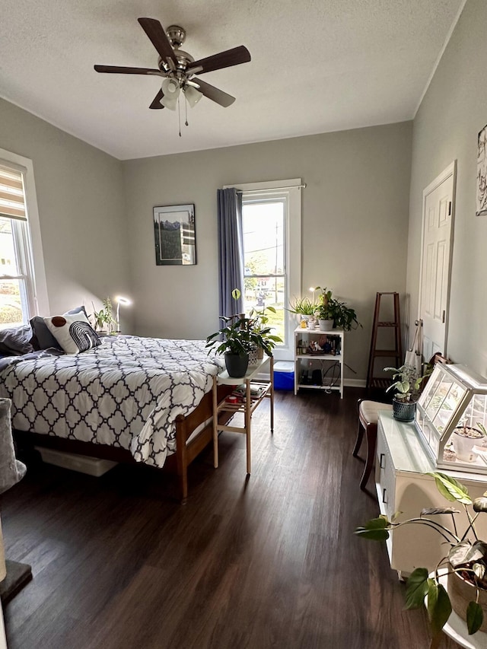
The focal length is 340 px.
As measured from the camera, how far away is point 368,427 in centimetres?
216

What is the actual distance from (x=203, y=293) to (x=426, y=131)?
302cm

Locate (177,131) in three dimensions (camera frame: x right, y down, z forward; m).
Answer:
(-0.74, -2.18, 3.85)

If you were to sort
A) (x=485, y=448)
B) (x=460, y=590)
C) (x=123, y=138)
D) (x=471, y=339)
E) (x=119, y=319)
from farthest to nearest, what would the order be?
(x=119, y=319)
(x=123, y=138)
(x=471, y=339)
(x=485, y=448)
(x=460, y=590)

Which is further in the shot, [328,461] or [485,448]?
[328,461]

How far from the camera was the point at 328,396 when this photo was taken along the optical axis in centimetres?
391

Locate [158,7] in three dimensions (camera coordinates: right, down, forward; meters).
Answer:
(-0.51, -1.92, 2.06)

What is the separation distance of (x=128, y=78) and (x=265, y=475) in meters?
3.28

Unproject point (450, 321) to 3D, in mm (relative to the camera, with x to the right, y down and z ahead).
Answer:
(1396, -20, 2291)

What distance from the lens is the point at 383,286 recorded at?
398cm

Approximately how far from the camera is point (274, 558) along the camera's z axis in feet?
5.57

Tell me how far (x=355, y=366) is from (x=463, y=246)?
7.69 ft

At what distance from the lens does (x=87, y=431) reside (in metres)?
2.29

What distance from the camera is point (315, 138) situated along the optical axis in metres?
4.00

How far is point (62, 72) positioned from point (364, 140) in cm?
302

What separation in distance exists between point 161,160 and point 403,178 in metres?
3.06

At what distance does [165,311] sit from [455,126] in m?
3.82

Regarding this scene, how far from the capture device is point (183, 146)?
430 centimetres

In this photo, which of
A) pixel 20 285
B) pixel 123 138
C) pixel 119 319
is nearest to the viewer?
pixel 20 285

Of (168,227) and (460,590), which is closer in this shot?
(460,590)

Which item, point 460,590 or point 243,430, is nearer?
point 460,590

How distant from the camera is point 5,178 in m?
3.13

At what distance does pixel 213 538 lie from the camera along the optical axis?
184 cm
